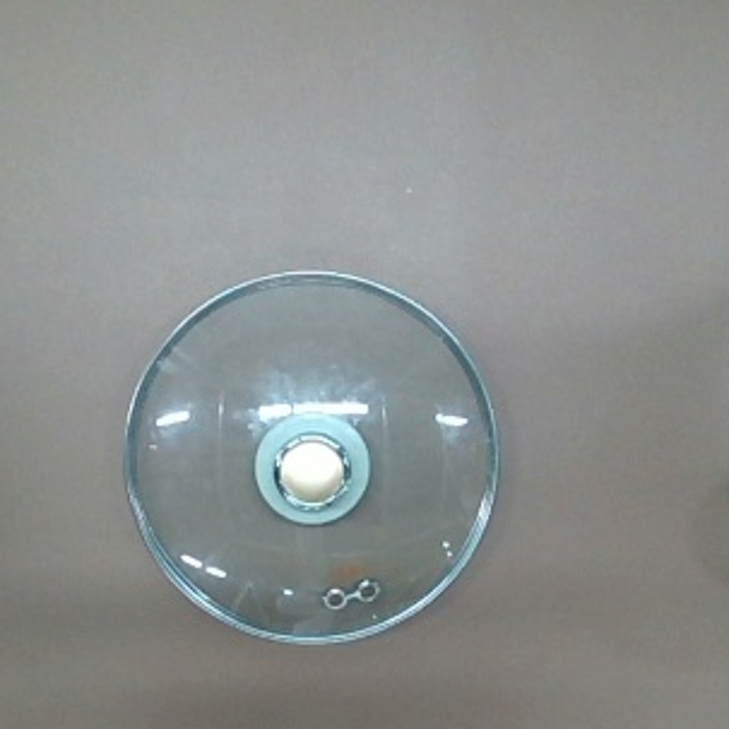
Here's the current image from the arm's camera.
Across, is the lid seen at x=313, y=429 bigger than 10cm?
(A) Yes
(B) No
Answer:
A
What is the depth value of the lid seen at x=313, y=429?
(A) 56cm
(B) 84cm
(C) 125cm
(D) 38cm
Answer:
A
